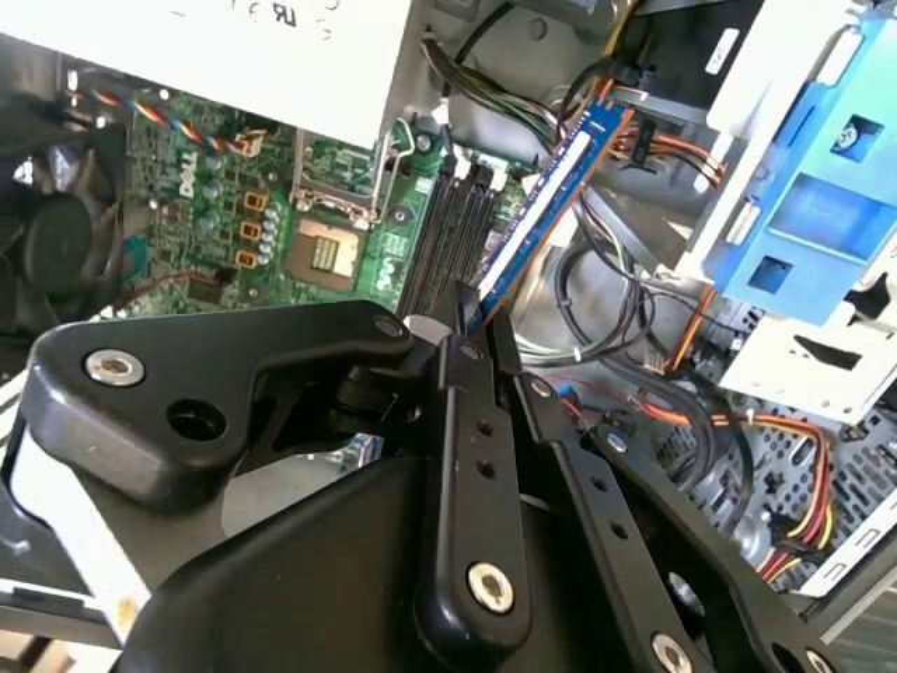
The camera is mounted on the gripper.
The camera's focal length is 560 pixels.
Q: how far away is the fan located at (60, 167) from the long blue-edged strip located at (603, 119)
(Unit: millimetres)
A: 214
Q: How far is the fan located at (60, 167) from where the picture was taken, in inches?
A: 8.7
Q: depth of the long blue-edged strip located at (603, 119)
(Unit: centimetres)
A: 13.5
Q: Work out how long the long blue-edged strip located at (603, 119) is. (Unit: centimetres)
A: 5.9
